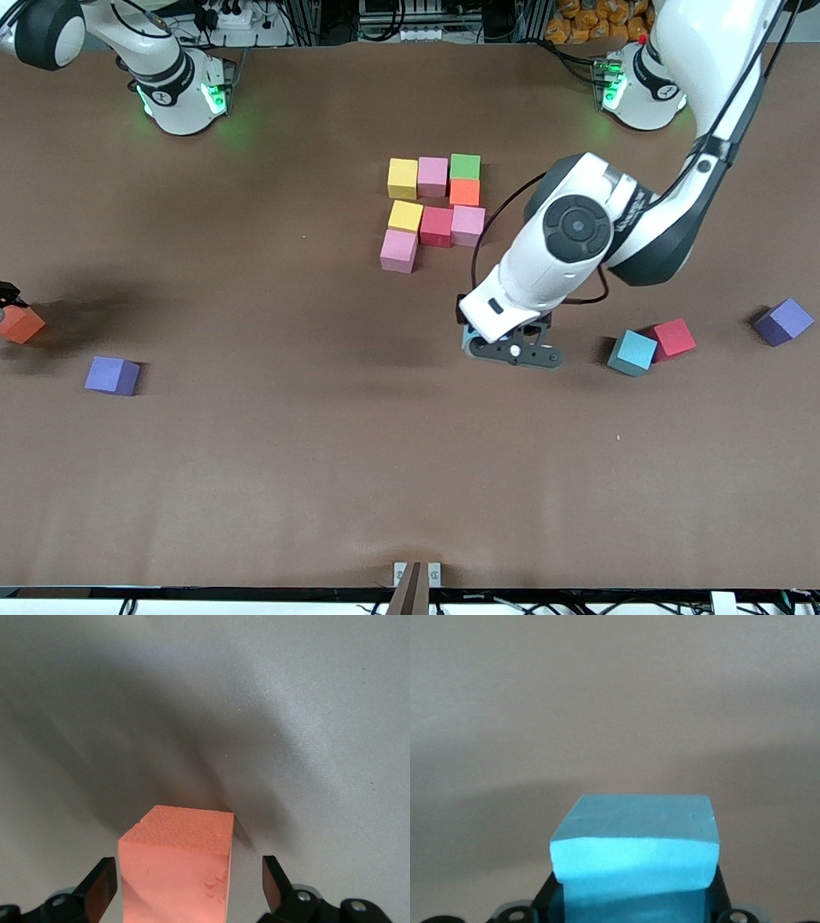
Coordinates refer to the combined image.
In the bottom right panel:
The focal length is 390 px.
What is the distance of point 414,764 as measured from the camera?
0.349m

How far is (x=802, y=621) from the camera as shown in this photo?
1.071ft

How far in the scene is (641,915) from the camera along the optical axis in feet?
0.472

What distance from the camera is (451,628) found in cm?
32.7

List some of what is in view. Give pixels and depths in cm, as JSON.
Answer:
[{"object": "light blue block", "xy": [636, 839], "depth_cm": 13.6}]

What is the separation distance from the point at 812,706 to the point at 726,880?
188 mm

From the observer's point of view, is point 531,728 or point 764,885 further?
point 764,885

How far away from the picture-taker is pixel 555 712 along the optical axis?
0.342 metres

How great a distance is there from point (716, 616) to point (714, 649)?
1.12 inches

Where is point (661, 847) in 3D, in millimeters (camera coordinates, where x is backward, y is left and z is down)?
(-136, -16, 27)

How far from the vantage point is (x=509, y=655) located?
13.06 inches

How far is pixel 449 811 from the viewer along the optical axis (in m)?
0.357

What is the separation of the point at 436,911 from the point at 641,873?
0.997 feet

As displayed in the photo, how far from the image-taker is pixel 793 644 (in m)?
0.331

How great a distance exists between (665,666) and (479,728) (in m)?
0.169

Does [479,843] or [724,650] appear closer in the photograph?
[724,650]

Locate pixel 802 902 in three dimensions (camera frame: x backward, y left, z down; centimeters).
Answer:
(-38.0, -19.2, 13.7)
